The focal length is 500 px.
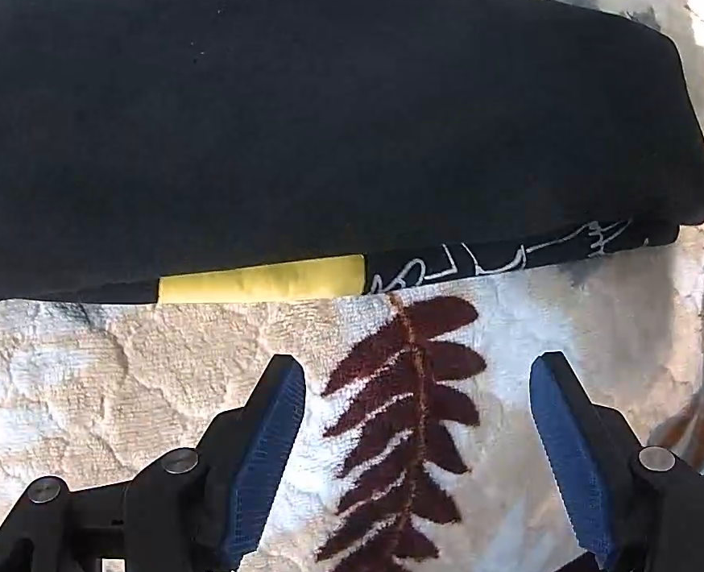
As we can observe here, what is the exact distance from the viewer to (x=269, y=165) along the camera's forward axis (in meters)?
0.127

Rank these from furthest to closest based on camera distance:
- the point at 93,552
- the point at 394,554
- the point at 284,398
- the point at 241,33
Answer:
the point at 394,554
the point at 241,33
the point at 284,398
the point at 93,552

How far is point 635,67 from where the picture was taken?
6.02 inches

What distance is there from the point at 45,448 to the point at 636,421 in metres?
0.207

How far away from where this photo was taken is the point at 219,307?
136mm

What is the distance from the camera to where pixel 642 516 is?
0.063 metres

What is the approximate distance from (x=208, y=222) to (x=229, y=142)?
2.2 cm

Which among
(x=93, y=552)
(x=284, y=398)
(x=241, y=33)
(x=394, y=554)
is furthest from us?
(x=394, y=554)

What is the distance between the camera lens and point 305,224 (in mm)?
132

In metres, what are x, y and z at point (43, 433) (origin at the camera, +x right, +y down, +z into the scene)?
(-0.091, 0.045, 0.120)

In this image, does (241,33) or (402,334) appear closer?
(241,33)

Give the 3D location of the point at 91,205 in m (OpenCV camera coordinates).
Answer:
(-0.069, -0.019, 0.116)

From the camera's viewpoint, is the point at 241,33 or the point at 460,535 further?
the point at 460,535

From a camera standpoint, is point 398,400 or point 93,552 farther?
point 398,400

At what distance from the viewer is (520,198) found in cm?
14.6

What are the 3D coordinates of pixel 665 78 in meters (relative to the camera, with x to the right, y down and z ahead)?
(0.123, -0.081, 0.155)

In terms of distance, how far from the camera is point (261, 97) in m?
0.126

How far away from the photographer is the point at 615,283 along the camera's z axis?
0.168 meters

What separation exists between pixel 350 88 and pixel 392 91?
12mm

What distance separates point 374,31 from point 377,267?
71mm

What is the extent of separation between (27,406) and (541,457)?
0.548ft

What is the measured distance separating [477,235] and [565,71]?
6.9cm

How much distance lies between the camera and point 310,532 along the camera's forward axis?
14.0 cm
